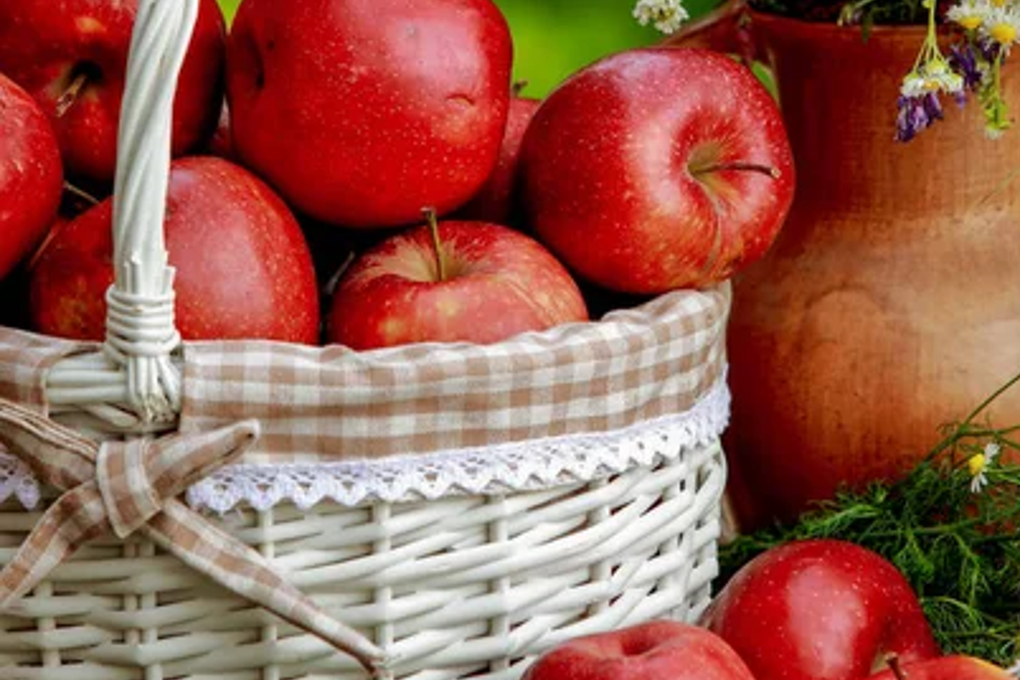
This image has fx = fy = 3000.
Of the clay jug and point <143, 597>, the one in front from the camera's view is point <143, 597>.
The depth of point <602, 196> is 90 cm.
The picture puts the red apple near <204, 255> at a depth of 84 cm.
The distance from the camera to point <69, 407> comes out to 82 cm.
